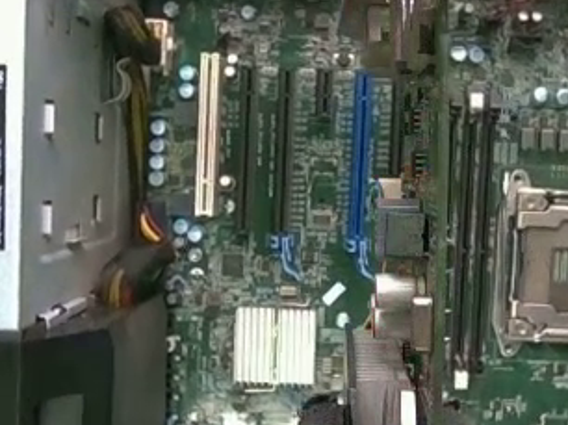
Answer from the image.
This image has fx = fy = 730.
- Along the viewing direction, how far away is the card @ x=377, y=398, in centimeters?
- 13.1 cm
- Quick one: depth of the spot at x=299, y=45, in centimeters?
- 39.4 cm
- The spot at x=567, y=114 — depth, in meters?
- 0.385 m
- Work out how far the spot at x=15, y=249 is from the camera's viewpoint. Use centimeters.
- 26.1 cm
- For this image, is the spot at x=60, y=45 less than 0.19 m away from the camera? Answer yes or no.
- no
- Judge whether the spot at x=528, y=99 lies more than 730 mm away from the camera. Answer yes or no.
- no
